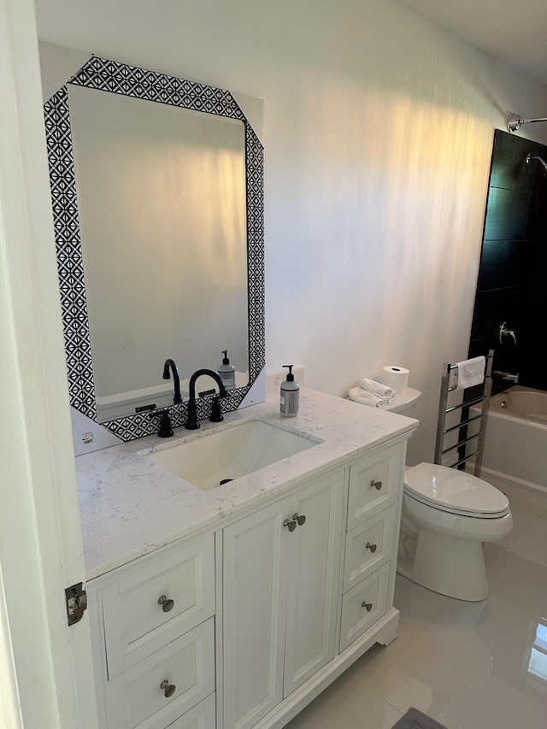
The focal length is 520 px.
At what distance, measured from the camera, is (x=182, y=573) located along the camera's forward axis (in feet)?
3.89

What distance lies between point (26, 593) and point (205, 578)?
648 mm

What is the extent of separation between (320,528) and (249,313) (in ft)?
2.69

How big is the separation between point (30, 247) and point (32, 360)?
0.43 ft

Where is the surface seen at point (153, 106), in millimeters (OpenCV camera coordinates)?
(-356, -765, 1529)

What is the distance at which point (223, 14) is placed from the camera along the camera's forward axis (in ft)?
5.46

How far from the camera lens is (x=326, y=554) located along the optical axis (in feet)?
5.26

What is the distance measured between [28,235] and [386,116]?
2.15 meters

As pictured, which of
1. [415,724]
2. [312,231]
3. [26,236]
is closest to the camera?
[26,236]

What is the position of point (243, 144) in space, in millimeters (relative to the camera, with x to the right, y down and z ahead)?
(-105, -758, 1779)

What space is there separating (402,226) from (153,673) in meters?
2.19

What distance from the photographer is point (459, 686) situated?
1827 mm

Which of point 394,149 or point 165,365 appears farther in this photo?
point 394,149

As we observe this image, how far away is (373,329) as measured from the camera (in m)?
2.59

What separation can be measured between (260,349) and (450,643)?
1.38 metres

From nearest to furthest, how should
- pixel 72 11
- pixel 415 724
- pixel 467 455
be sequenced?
pixel 72 11, pixel 415 724, pixel 467 455

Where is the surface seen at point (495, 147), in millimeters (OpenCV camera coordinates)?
(1320, -1292, 3070)

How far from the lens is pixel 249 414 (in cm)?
186

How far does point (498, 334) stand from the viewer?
3.54 metres

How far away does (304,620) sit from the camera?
5.20 feet

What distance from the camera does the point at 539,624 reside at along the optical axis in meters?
2.14

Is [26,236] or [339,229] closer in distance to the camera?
[26,236]
